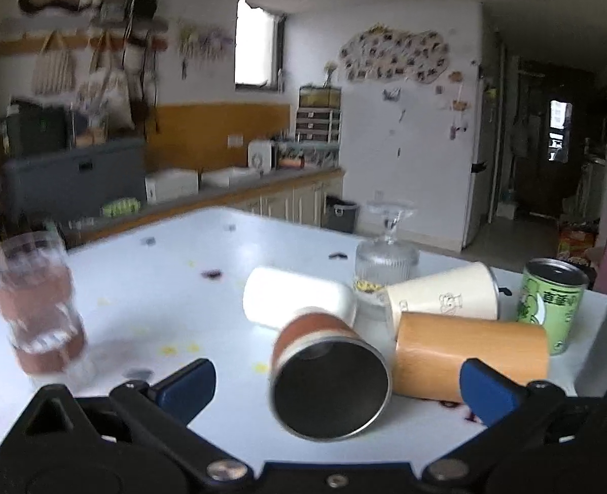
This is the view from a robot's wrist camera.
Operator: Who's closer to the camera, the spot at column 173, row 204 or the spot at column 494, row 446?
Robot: The spot at column 494, row 446.
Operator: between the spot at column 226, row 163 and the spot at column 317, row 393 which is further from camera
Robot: The spot at column 226, row 163.
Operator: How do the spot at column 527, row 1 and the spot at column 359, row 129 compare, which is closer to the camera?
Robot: The spot at column 527, row 1.
